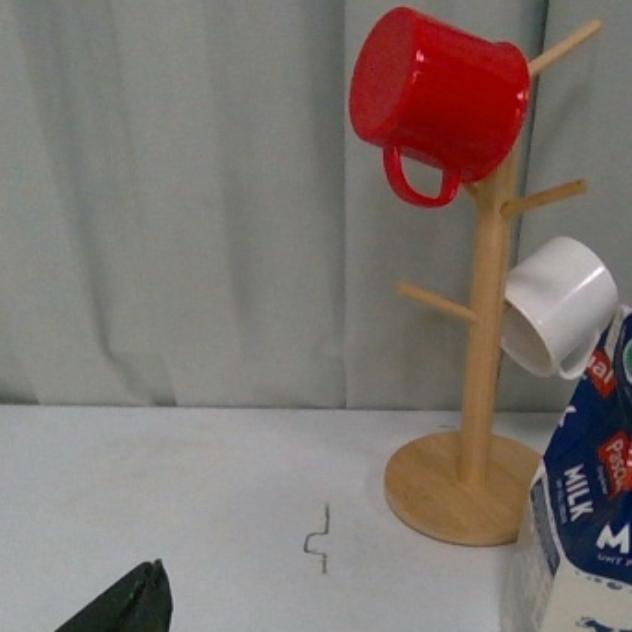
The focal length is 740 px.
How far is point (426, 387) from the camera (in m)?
0.609
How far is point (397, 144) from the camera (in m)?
0.359
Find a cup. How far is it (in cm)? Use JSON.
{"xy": [561, 292], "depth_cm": 45.9}
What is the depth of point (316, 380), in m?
0.600
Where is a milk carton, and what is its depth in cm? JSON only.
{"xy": [588, 601], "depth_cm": 31.4}
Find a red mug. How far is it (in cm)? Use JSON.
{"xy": [437, 91], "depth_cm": 34.0}
